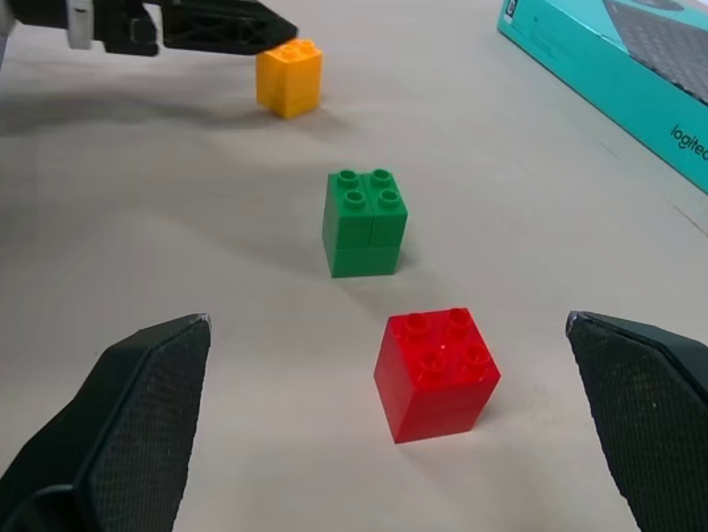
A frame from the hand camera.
Operator: Looking at this photo, is the spot at pixel (520,54) or the yellow-orange cube located at (290,78) farther from where the picture was taken?
Robot: Between the spot at pixel (520,54) and the yellow-orange cube located at (290,78), the one lying at greater depth is the spot at pixel (520,54).
Operator: If I'm looking through this camera, how far away is the red cube located at (437,373), in inches?
Robot: In camera coordinates, the red cube located at (437,373) has a depth of 6.2 in.
Operator: Which sits closer to the camera, the spot at pixel (586,78) or the spot at pixel (357,190), in this frame?
Robot: Depth-wise, of the spot at pixel (586,78) and the spot at pixel (357,190), the nearer is the spot at pixel (357,190).
Operator: What is the depth value of the green cube located at (365,223), in inches?
Robot: The photo places the green cube located at (365,223) at a depth of 8.5 in.
Operator: Work out how far the spot at pixel (144,486) is from the camera's viewpoint. (in inches)
Robot: The camera is separated from the spot at pixel (144,486) by 2.6 in.
